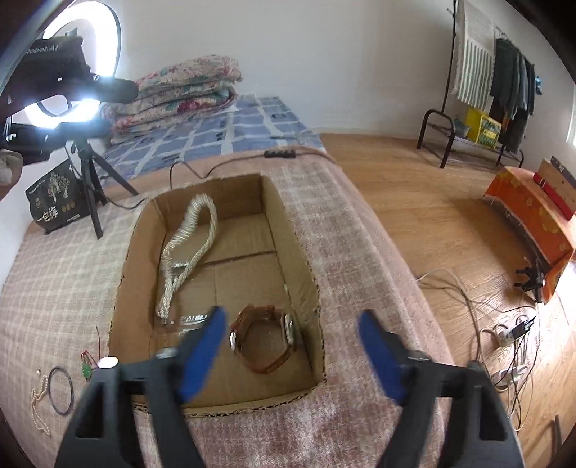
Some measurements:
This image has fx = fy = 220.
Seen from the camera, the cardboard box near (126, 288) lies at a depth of seven inches.
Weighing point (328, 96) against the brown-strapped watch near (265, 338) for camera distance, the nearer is the brown-strapped watch near (265, 338).
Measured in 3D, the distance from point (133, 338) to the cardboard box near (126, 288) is two inches.
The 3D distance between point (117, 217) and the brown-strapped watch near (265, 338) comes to fifteen inches.
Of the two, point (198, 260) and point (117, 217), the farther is point (117, 217).
